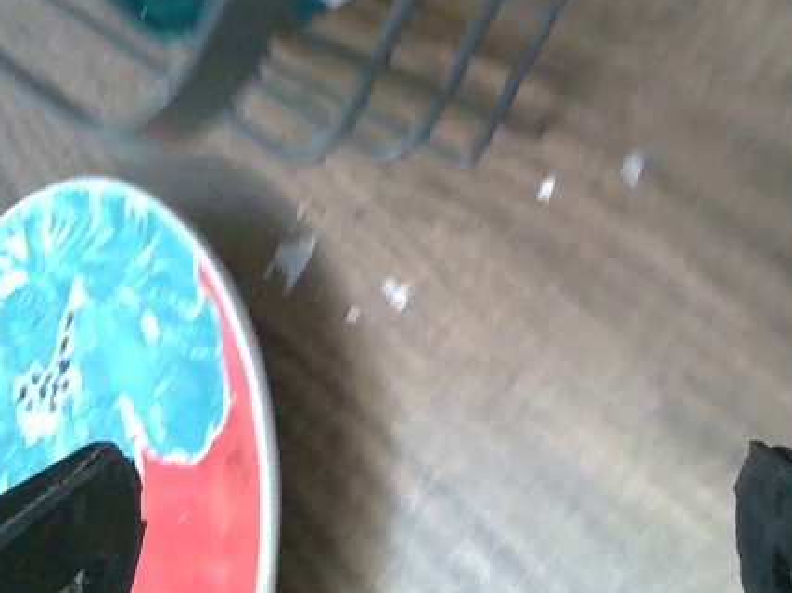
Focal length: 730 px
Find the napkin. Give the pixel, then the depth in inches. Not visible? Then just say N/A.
N/A

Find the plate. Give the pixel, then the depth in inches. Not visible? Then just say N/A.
<78, 397>, 10.4 in

